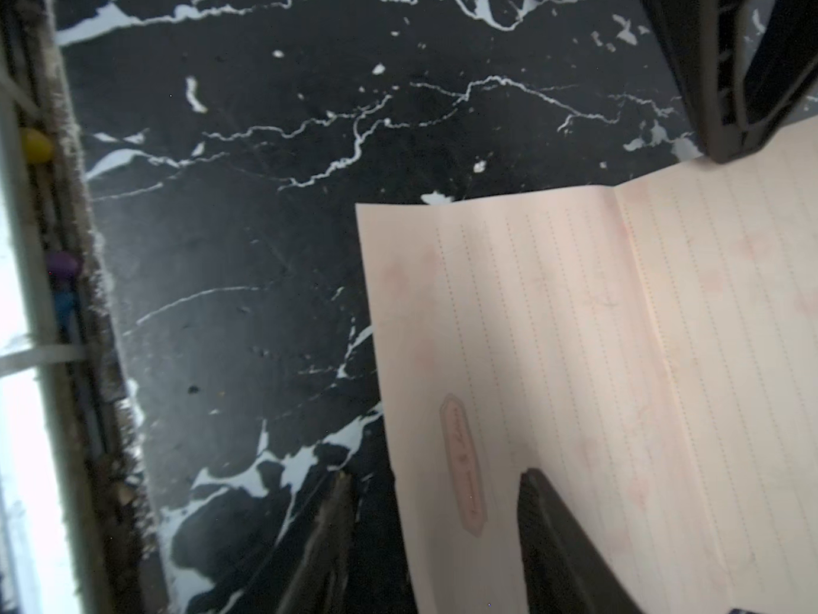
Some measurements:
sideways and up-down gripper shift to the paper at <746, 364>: Right 102 mm, then up 1 mm.
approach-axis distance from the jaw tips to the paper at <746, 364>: 42 mm.
